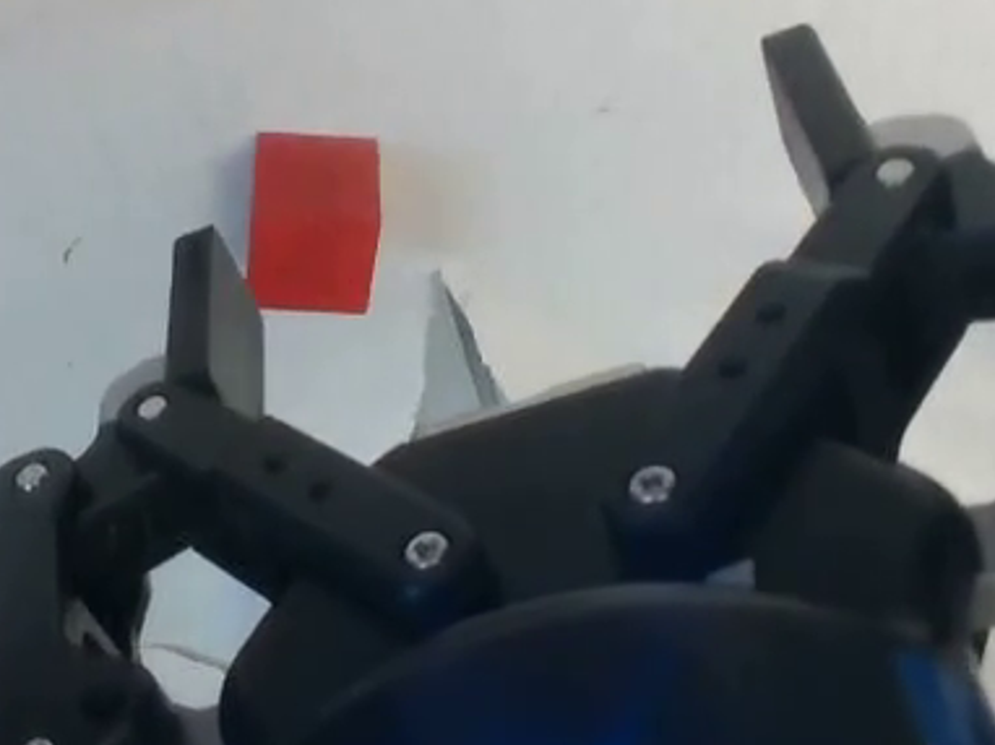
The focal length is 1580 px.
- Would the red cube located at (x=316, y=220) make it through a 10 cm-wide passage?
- Yes.
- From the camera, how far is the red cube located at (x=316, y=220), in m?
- 0.587 m.
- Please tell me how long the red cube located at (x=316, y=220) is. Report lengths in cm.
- 6.8 cm.
